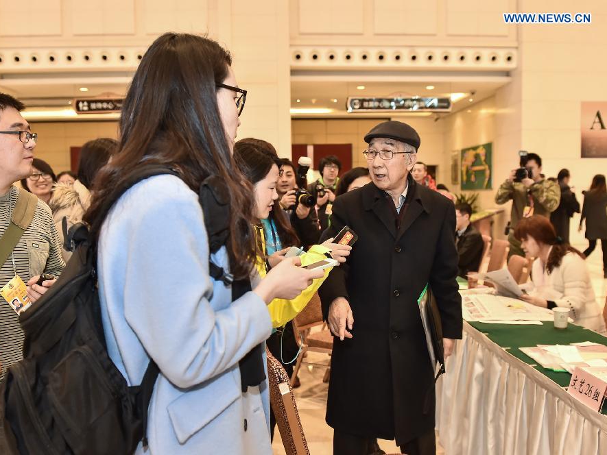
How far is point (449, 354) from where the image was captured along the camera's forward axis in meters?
2.11

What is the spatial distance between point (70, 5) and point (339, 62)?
194 inches

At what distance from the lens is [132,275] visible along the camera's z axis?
798 millimetres

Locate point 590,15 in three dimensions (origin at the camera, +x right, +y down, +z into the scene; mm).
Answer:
(5433, -4014, 9339)

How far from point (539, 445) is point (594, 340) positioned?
2.02 feet

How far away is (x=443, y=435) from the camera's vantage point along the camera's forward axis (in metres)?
2.87

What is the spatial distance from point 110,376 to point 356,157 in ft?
45.5

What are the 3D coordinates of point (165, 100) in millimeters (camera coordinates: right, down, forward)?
(-248, -229, 886)

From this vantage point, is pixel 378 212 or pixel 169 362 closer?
pixel 169 362

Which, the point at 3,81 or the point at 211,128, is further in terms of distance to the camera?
the point at 3,81

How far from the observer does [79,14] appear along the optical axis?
884 centimetres

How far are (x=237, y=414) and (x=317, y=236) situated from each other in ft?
10.2

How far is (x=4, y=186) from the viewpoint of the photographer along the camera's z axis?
1.77 m

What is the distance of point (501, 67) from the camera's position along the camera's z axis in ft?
31.0

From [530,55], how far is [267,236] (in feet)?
28.6

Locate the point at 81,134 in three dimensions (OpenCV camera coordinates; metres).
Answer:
(-6.19, -2.59, 13.74)

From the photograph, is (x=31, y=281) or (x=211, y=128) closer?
(x=211, y=128)

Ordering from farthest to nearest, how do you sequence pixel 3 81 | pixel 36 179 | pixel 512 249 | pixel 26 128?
pixel 3 81
pixel 512 249
pixel 36 179
pixel 26 128

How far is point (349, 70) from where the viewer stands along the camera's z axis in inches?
371

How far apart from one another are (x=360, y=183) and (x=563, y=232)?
494 cm

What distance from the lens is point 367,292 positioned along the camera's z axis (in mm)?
2010

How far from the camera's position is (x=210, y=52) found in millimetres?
941

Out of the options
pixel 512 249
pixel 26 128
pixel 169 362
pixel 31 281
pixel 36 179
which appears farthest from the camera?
pixel 512 249
